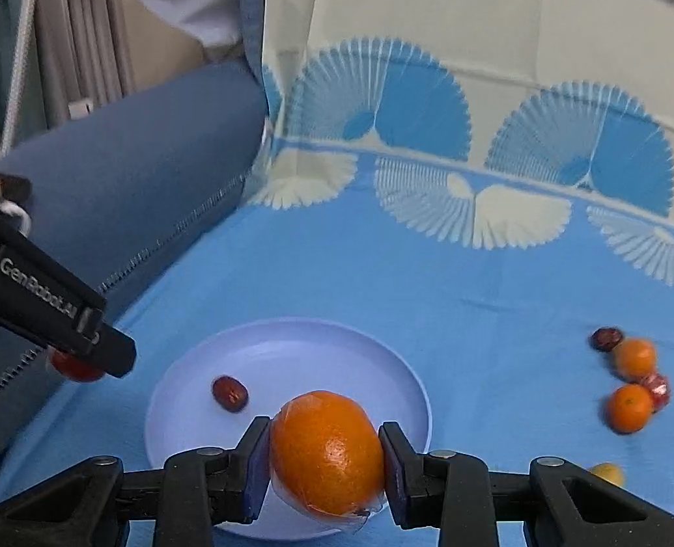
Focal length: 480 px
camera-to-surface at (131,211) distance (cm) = 44.5
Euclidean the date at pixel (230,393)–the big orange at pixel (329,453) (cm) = 23.8
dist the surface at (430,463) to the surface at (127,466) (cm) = 27.8
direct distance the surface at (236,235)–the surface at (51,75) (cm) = 57.0
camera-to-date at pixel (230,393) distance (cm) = 33.9
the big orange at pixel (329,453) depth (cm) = 11.7
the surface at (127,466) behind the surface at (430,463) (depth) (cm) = 20.2
